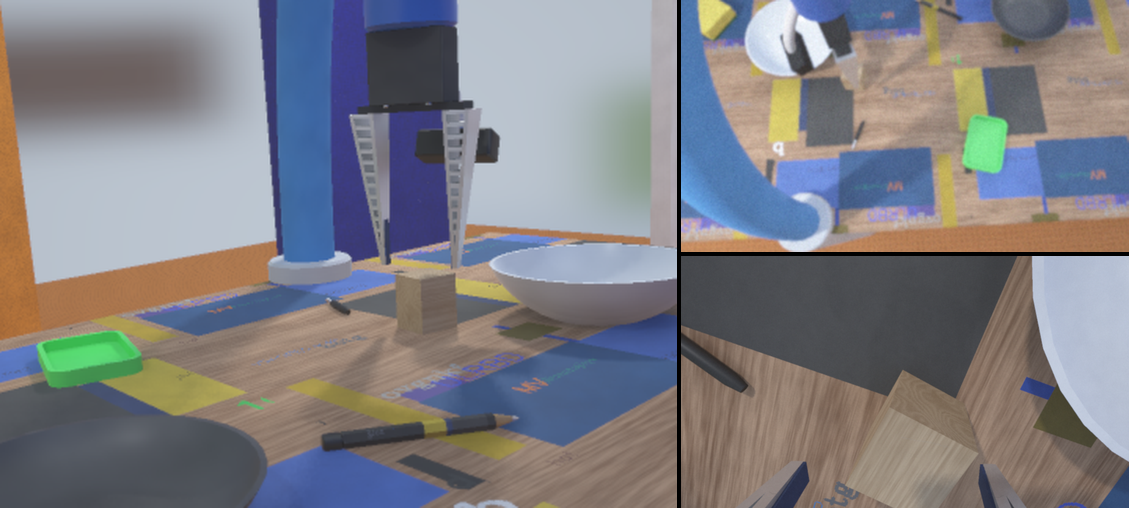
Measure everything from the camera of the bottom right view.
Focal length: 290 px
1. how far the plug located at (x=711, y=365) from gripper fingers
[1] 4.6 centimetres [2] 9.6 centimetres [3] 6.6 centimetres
2
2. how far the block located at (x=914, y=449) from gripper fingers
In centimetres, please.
1.0 centimetres
